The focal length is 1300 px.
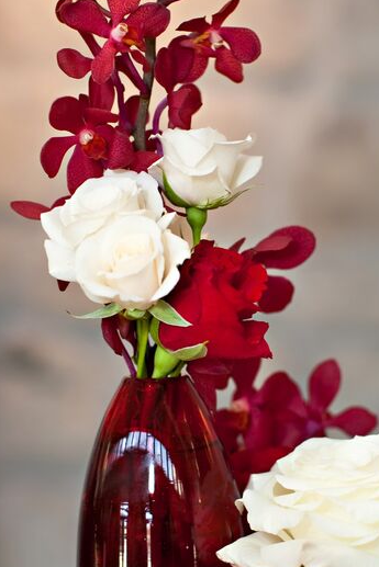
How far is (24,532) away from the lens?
2434 mm

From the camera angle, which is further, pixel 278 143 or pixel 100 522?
pixel 278 143

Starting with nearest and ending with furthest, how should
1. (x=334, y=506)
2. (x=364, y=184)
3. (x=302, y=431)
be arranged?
(x=334, y=506) < (x=302, y=431) < (x=364, y=184)

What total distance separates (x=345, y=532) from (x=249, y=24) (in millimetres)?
1651

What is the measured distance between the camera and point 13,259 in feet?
7.85

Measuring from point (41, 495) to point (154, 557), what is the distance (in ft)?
5.44

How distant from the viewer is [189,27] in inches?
34.0

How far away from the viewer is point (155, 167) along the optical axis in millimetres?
878

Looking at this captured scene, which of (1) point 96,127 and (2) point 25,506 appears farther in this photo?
(2) point 25,506

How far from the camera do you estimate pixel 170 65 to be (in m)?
0.87

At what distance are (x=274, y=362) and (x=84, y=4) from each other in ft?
4.58

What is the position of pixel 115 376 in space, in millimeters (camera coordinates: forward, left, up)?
(2361, 134, -170)

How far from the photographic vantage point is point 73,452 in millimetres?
2373

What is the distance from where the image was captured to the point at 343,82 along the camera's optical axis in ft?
7.23

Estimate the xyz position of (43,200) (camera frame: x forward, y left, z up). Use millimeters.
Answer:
(2381, 265, 151)

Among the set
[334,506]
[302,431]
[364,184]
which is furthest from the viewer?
[364,184]

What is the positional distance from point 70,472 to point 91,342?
25cm

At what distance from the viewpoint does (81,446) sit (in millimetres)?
2375

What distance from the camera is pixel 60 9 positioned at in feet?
2.76

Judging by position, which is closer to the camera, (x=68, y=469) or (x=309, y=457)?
(x=309, y=457)

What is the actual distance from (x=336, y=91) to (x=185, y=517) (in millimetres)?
1511

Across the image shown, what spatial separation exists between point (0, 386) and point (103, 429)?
5.32ft

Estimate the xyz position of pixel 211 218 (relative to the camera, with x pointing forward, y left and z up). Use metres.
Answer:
(2.28, -0.04, 0.11)
